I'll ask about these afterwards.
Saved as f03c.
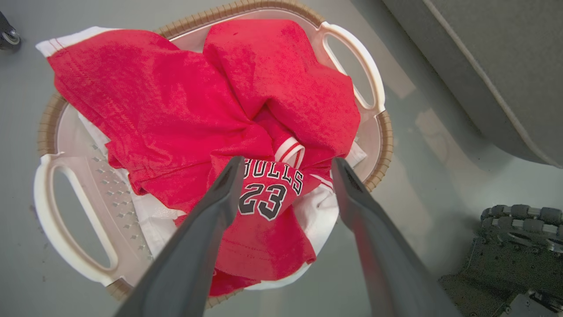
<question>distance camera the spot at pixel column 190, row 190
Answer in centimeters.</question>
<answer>21.3</answer>
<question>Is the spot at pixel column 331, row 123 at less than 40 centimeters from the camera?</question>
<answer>Yes.</answer>
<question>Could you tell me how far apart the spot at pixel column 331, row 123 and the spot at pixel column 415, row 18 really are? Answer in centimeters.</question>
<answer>31.1</answer>
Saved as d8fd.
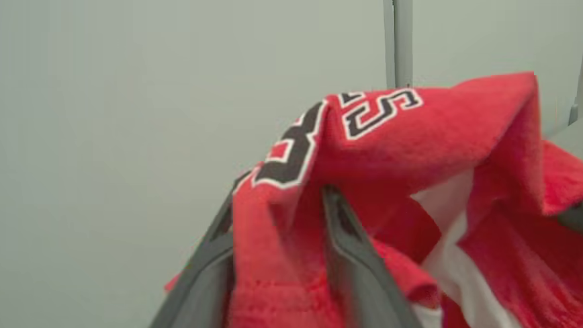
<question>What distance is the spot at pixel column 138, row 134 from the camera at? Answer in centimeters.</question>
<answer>47.9</answer>
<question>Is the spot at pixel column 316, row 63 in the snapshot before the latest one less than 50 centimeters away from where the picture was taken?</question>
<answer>Yes.</answer>
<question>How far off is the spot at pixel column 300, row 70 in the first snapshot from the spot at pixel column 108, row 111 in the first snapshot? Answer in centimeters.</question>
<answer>17.8</answer>
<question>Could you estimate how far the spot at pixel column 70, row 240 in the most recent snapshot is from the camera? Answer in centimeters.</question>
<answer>46.2</answer>
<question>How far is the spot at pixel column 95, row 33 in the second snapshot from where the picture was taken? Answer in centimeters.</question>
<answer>41.3</answer>
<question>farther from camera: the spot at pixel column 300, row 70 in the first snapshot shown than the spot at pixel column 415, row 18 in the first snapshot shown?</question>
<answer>No.</answer>
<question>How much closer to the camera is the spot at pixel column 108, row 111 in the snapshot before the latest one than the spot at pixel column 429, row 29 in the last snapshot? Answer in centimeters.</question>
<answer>57.7</answer>
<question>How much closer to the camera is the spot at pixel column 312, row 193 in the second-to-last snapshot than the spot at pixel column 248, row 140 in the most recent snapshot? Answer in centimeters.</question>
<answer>37.4</answer>
